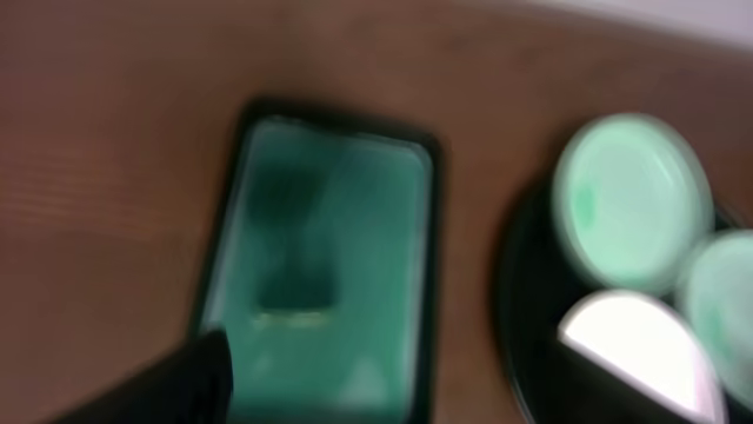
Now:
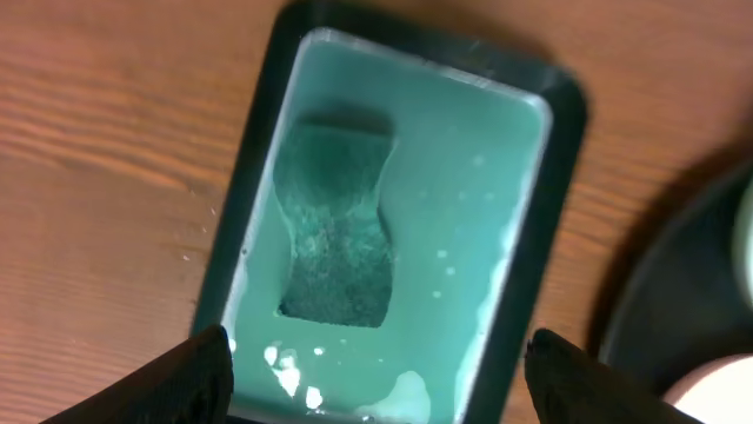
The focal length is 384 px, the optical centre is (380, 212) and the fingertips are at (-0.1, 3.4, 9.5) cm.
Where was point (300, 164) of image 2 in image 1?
[263, 201]
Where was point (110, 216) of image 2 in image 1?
[103, 269]
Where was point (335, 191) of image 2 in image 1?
[290, 217]
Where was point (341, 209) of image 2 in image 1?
[295, 229]
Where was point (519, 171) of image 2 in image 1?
[413, 197]
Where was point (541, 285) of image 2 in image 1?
[444, 277]
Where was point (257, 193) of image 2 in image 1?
[230, 231]
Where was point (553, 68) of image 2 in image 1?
[420, 127]
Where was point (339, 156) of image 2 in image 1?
[290, 193]
